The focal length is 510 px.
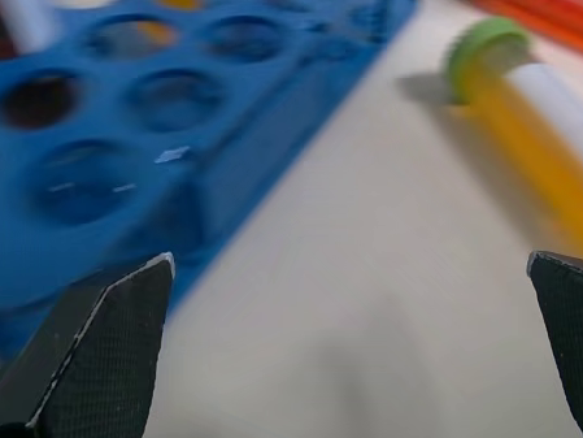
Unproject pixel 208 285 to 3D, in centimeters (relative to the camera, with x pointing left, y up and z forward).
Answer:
(2.5, -2.0, 15.3)

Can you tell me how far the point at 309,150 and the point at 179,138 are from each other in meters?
0.07

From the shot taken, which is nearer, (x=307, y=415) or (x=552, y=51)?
(x=307, y=415)

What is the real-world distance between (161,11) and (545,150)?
134mm

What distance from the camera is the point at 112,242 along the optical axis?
106 mm

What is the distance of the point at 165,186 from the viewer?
0.389 feet

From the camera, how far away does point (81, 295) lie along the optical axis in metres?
0.07

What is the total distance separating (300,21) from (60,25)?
2.98 inches

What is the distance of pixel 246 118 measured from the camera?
14.1 cm

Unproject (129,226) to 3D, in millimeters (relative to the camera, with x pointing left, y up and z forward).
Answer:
(34, -2, 109)

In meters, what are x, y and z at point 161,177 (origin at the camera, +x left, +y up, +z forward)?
(0.030, 0.010, 0.119)

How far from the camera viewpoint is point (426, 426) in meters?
0.12

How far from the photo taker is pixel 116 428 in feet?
0.24

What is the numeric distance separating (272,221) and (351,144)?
0.05 m

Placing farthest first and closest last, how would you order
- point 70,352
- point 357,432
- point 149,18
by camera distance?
point 149,18 → point 357,432 → point 70,352

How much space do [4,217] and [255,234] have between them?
0.07 metres

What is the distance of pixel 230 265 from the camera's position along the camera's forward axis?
0.519 ft

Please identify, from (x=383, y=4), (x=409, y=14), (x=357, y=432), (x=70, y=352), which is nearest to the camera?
(x=70, y=352)

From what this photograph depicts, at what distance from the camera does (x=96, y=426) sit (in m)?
0.07

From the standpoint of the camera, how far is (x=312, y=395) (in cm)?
13.1

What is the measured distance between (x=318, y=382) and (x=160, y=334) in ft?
0.18

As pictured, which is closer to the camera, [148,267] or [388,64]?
[148,267]

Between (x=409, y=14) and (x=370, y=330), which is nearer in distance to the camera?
(x=370, y=330)
